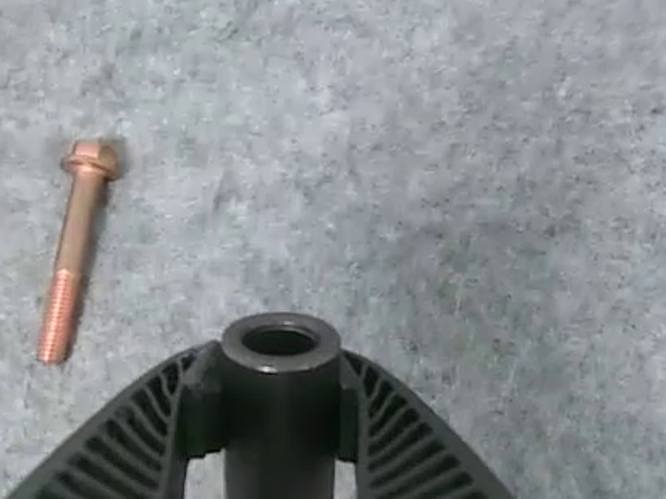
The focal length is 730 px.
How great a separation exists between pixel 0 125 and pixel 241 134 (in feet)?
0.30

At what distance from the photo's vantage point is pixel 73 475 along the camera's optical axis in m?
0.09

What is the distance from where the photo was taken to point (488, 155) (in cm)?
24.6

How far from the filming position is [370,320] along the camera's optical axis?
0.23m

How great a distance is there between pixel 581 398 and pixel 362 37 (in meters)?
0.14

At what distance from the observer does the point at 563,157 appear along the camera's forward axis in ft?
0.80

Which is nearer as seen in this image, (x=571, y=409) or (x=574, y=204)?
(x=571, y=409)

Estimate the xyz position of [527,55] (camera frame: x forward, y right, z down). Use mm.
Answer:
(257, 68, -68)

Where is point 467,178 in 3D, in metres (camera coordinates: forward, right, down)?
(0.244, 0.045, -0.024)

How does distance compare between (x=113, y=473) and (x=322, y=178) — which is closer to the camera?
(x=113, y=473)

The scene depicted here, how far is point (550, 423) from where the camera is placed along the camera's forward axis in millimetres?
215

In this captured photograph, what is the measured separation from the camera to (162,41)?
0.908ft

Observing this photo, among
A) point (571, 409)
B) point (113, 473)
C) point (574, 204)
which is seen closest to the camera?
point (113, 473)

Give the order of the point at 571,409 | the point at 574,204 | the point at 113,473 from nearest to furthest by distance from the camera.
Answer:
1. the point at 113,473
2. the point at 571,409
3. the point at 574,204

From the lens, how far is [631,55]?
25.3cm

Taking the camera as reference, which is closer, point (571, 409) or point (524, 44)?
point (571, 409)

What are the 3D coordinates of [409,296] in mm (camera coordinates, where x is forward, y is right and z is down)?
(233, 24, 15)

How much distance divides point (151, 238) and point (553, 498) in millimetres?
151

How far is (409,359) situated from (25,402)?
0.12 meters

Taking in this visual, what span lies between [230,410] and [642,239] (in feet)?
0.54

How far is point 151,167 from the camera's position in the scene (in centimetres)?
25.9

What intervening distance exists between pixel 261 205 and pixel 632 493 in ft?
0.47

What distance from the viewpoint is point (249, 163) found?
25.5 cm
